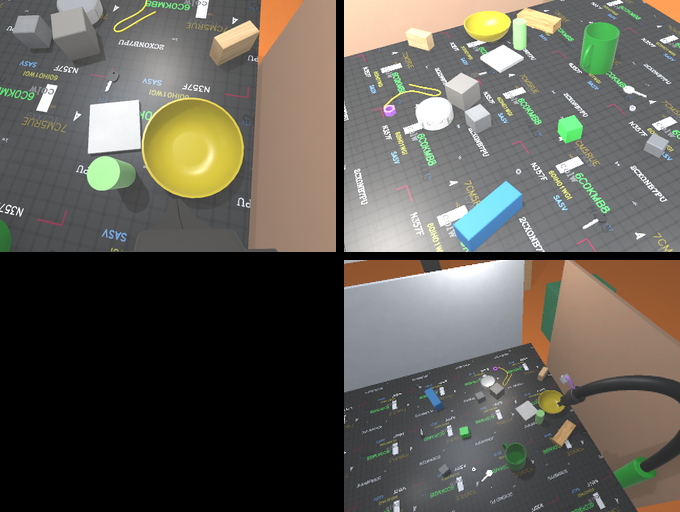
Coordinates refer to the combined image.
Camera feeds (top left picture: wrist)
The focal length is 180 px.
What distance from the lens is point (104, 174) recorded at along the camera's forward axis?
20.3 cm

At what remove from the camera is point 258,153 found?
0.645 m

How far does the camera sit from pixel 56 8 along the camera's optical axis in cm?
39.8

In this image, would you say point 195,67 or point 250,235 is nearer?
point 195,67

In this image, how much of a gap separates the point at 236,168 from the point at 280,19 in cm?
151.2

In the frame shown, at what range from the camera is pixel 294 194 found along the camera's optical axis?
41.1 cm

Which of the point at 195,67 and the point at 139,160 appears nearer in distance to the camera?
the point at 139,160

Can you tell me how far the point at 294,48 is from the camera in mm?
521

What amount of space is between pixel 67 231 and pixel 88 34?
1.058ft

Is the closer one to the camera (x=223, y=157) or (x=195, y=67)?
(x=223, y=157)

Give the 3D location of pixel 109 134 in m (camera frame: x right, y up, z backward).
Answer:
(-0.098, -0.015, -0.294)

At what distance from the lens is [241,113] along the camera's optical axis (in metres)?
0.303

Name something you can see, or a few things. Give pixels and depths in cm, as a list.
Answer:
- key (112,79): 33.2 cm
- block (233,42): 29.1 cm
- cylinder (110,173): 20.3 cm
- bowl (192,147): 28.6 cm
- tile (114,127): 29.7 cm

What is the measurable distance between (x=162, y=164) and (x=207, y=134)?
89mm

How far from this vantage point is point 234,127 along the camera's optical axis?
253mm

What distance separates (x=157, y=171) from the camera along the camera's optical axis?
0.252m

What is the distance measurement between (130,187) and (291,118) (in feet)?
1.491

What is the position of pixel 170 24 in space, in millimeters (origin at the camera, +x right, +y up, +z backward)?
(5, 212, -368)
